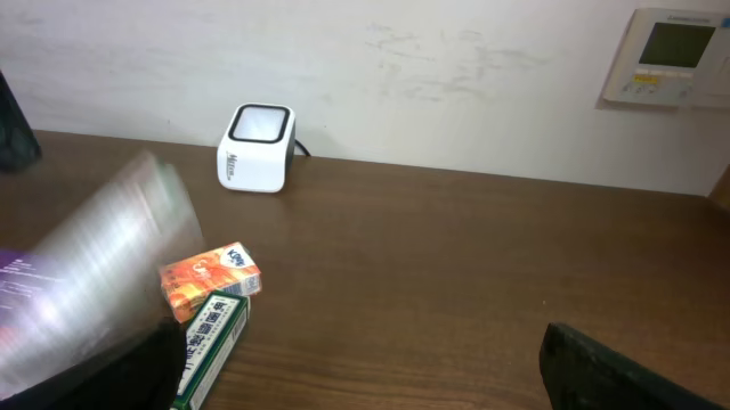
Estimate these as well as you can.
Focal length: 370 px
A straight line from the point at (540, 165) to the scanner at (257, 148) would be 0.460m long.
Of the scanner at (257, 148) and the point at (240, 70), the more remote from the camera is the point at (240, 70).
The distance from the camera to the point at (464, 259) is 0.415m.
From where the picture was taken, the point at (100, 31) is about 0.560m away.
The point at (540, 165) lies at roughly 0.623m from the camera.
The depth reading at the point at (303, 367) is 0.277m.
